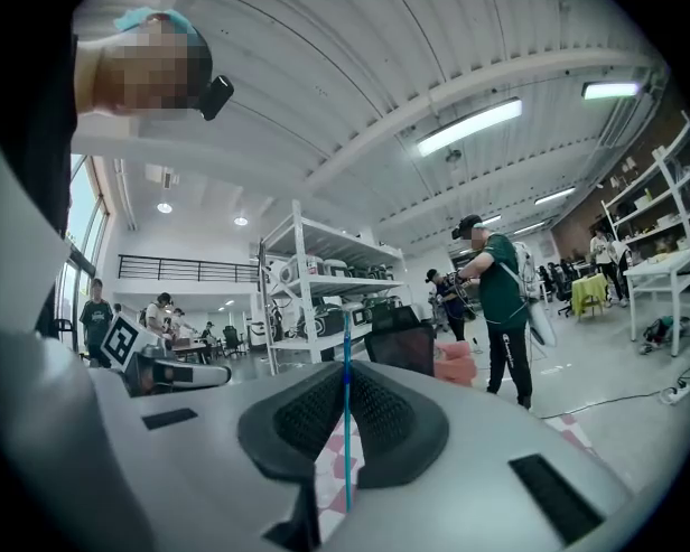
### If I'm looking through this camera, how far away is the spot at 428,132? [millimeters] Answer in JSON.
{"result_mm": 1473}

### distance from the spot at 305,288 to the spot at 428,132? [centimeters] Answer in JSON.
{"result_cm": 214.4}

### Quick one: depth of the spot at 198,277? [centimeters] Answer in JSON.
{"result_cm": 522.8}

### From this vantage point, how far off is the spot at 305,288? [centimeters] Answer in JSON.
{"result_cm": 102.1}

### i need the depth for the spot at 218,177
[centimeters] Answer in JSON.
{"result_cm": 140.3}

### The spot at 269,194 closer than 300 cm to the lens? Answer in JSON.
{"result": true}

